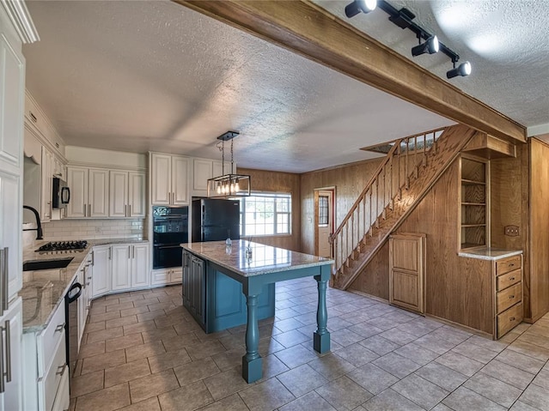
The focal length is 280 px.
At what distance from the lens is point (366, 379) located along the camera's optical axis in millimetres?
2378

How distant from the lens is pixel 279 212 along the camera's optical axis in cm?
769

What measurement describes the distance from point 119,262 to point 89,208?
106 centimetres

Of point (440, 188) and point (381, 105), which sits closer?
point (381, 105)

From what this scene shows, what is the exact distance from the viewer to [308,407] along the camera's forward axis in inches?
80.4

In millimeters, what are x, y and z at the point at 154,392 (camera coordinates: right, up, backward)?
(-955, -1486, -2223)

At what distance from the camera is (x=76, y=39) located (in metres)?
1.75

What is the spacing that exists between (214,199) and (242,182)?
172 centimetres

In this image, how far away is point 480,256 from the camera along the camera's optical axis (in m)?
3.29

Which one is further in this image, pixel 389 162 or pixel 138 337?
pixel 389 162

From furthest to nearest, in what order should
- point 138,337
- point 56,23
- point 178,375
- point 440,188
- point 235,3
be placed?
point 440,188 > point 138,337 > point 178,375 > point 56,23 > point 235,3

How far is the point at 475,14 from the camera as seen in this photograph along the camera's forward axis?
1522 millimetres

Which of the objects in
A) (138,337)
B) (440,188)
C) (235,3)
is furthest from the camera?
(440,188)

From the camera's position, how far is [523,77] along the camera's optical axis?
2261 mm

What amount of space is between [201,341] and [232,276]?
1001 millimetres

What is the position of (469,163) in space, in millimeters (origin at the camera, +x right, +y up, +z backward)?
(2725, 588, -3925)

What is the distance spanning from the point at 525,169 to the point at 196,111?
13.9 ft

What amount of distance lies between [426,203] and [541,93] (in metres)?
1.70

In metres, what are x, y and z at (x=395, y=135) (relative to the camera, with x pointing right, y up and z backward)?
(1.71, 1.00, -3.97)

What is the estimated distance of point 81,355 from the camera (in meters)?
2.78

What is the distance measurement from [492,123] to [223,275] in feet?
11.3

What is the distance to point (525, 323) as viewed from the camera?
360cm

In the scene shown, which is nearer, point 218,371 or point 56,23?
point 56,23
